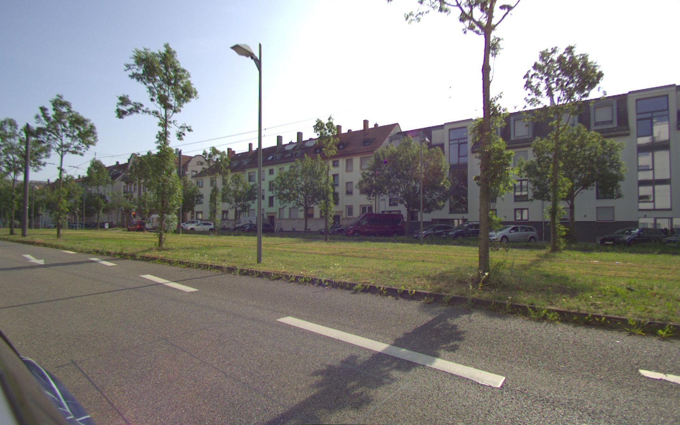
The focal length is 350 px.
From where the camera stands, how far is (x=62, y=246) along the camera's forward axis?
17.8m

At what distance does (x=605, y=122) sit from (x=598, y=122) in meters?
0.52

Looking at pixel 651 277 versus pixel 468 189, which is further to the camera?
pixel 468 189

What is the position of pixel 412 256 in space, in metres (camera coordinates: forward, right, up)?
(13.20, 2.88, -1.64)

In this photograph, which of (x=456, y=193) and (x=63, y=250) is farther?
(x=456, y=193)

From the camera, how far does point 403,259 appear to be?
12.1 meters

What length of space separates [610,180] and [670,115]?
35.8 feet

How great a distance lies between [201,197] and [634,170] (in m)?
54.3

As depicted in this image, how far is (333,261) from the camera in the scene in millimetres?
11113

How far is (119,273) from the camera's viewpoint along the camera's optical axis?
9.65m

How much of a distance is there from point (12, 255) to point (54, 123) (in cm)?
1028

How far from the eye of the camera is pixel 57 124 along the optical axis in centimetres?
2158

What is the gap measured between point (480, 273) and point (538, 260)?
16.2 ft

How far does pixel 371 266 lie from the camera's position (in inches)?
388

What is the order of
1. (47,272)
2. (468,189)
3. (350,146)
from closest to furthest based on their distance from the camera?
(47,272)
(468,189)
(350,146)

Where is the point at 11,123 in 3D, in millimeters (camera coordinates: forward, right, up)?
(29907, -27390, 7196)

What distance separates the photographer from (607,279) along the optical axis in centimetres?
752

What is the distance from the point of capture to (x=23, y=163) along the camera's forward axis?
3142 centimetres

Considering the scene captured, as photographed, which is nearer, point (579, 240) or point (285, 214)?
point (579, 240)

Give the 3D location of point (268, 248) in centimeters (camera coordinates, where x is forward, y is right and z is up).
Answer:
(1705, -321, -173)

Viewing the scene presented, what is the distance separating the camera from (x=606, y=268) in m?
9.77

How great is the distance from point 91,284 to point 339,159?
42.2 metres

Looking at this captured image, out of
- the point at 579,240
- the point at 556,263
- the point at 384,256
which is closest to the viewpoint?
the point at 556,263
